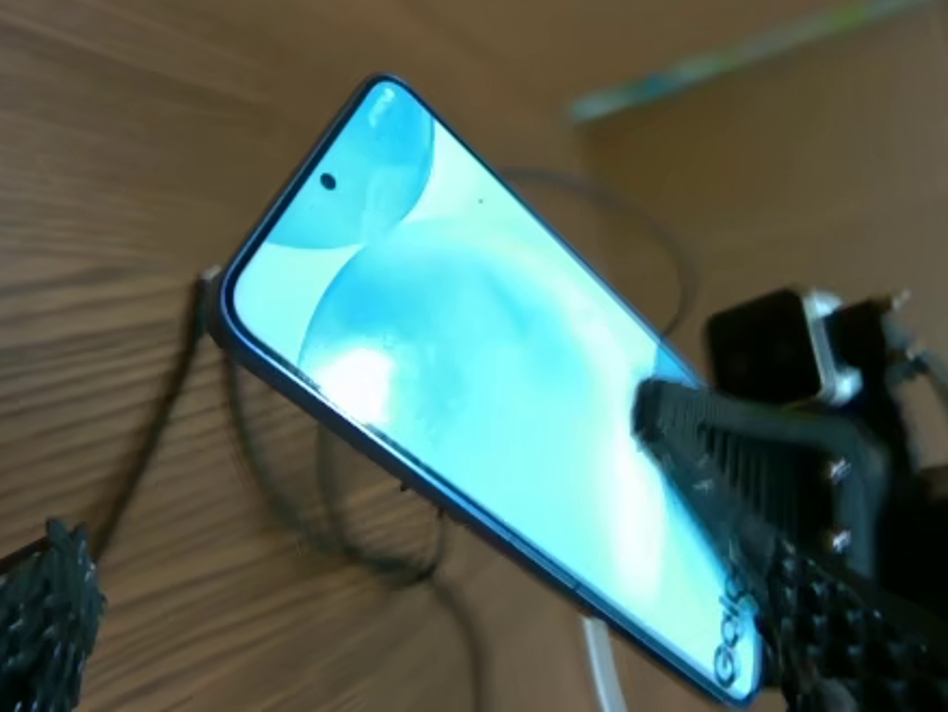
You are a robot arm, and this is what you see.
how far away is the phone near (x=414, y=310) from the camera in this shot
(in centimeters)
~13.9 centimeters
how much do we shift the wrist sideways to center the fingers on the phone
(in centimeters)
left by 0.4 centimeters
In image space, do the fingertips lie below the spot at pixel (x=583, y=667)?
no
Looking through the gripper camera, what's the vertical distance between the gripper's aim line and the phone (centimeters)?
up by 1.3 centimeters
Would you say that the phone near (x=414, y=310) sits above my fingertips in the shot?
yes
